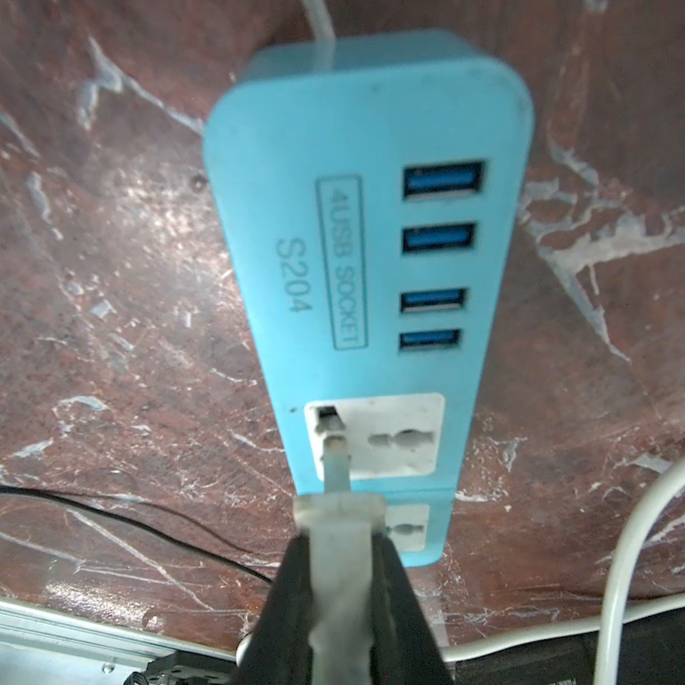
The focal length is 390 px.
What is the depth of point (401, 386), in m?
0.089
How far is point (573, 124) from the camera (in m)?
0.084
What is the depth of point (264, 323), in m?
0.077
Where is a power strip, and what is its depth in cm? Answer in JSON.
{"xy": [369, 138], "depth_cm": 5.7}
